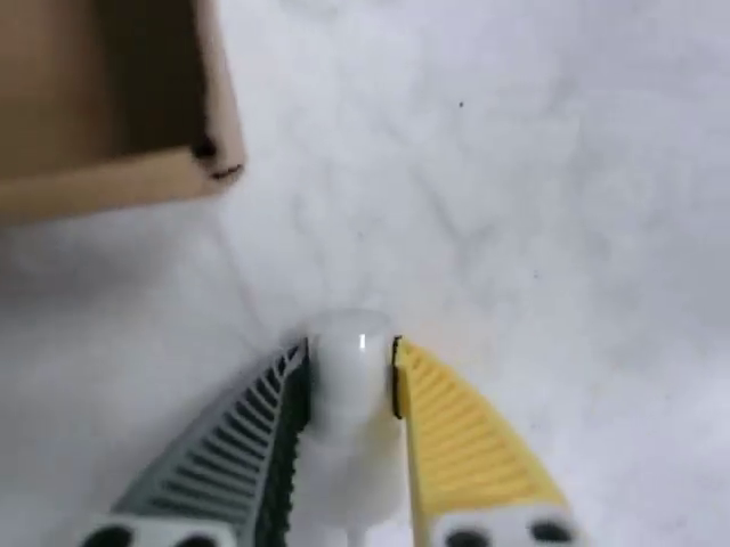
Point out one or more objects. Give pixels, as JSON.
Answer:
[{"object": "cardboard box", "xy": [115, 184]}]

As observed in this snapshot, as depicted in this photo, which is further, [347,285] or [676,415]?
[676,415]

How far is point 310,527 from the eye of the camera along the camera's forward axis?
126 mm

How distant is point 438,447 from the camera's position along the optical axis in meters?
0.095

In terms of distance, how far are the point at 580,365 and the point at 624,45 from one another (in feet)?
0.259

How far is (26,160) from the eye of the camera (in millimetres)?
106

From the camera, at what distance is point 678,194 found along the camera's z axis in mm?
130

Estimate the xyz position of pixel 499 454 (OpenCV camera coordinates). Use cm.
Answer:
(2.4, 3.2, 9.3)

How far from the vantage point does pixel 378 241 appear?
0.121m

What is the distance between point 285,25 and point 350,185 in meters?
0.036

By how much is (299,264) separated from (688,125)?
101mm

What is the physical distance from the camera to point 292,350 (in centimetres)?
11.9

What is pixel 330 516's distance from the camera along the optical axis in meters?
0.125

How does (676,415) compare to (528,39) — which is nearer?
(528,39)

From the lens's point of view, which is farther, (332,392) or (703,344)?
(703,344)

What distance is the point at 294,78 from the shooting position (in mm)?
112

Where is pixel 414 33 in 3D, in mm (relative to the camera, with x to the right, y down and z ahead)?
(11, -54, 114)

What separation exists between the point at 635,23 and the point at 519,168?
0.043m
